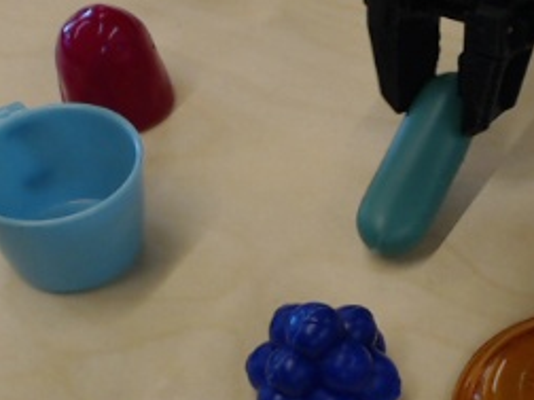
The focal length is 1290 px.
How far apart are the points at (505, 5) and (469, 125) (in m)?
0.048
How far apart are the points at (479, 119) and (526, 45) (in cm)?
2.9
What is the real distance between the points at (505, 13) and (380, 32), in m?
0.050
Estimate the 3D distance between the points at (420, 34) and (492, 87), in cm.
4.1
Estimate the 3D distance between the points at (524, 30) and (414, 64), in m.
0.052
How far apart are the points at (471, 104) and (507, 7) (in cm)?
3.9
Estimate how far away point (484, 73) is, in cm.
42.5
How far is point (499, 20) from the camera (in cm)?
41.1
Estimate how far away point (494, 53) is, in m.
0.419
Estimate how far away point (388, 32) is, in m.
0.438
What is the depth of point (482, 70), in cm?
42.5
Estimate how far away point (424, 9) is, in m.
0.437
